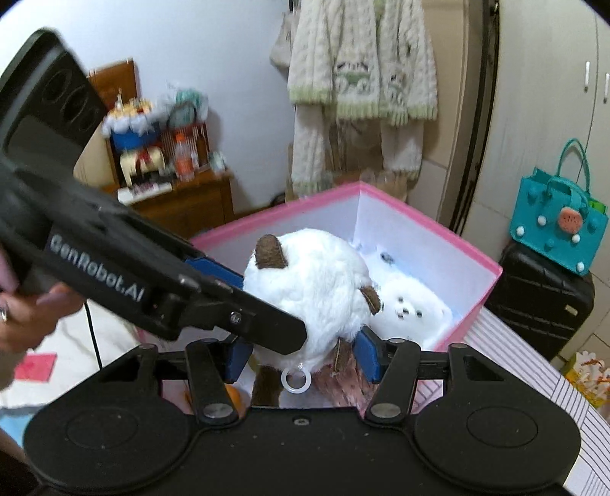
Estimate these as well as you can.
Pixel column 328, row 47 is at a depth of 0.66m.
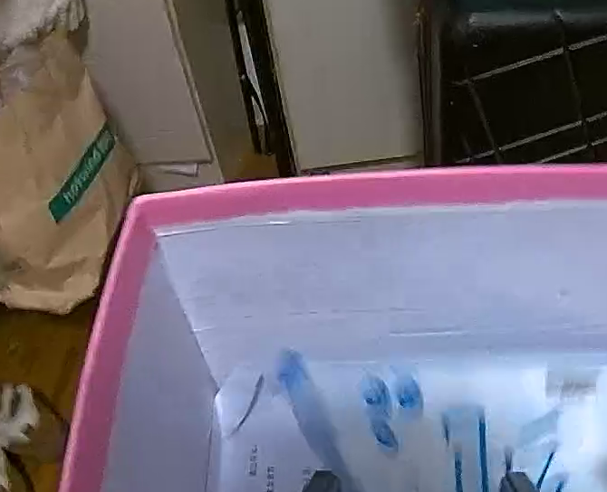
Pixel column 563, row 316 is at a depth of 0.21m.
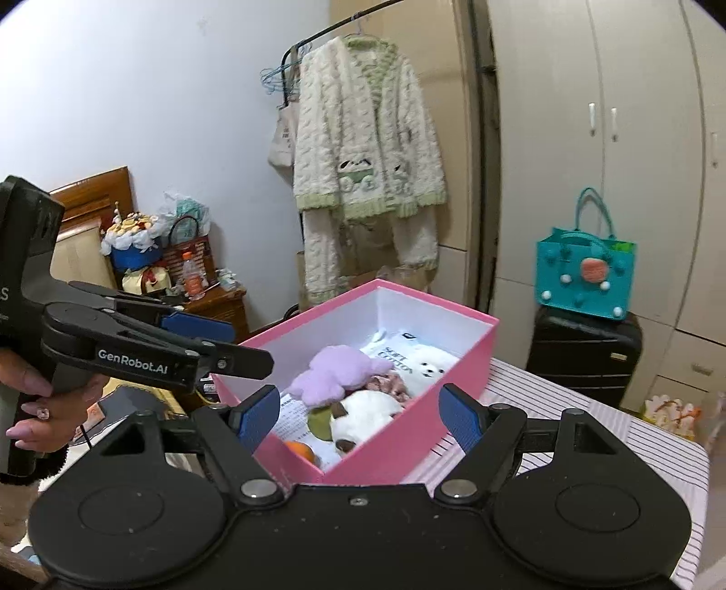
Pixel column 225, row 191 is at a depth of 1.37m.
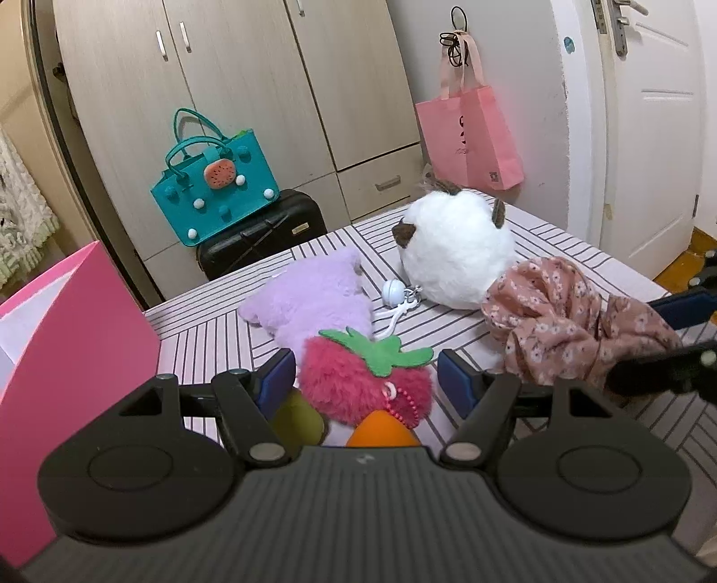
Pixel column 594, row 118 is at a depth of 0.55m.
